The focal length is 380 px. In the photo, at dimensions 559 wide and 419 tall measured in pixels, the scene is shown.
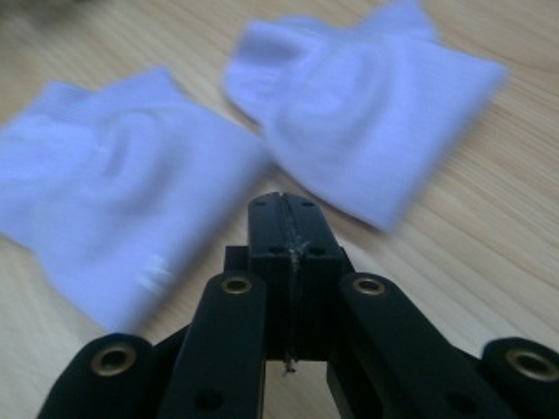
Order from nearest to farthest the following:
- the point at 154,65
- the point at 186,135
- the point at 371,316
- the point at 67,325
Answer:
the point at 371,316 < the point at 67,325 < the point at 186,135 < the point at 154,65

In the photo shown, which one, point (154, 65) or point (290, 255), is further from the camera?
point (154, 65)

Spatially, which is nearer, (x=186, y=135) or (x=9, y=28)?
(x=186, y=135)

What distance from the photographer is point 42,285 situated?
0.129 meters

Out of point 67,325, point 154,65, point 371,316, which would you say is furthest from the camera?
point 154,65

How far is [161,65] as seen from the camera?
0.589ft

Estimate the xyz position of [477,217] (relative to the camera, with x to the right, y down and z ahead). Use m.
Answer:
(0.075, 0.003, 0.152)

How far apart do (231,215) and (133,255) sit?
0.039m

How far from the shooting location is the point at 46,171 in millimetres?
143

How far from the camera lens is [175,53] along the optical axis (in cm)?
18.4

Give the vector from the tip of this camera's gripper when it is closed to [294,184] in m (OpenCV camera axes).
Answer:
(0.008, -0.016, 0.039)

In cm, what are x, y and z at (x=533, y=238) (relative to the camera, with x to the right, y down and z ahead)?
(9.3, 1.1, 14.9)

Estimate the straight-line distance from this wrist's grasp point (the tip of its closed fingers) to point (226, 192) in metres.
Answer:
0.038

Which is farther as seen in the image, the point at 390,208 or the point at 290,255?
the point at 390,208

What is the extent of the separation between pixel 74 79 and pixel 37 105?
0.023 metres

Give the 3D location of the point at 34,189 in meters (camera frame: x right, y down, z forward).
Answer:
(-0.096, -0.008, 0.139)

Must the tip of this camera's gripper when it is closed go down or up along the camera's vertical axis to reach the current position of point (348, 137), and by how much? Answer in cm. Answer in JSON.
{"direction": "up", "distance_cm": 3.4}

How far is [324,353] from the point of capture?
80mm

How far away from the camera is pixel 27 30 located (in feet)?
0.614

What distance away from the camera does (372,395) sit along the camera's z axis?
6.4 centimetres

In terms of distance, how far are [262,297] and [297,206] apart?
37 mm

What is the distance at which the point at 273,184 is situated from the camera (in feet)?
0.499

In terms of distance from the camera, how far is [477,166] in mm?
163

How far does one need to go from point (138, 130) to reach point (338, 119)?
77 mm

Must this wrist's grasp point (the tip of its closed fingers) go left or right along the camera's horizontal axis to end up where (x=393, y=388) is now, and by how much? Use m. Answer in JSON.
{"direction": "right", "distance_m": 0.018}

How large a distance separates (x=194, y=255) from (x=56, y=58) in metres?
0.131

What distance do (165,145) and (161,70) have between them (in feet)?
0.185
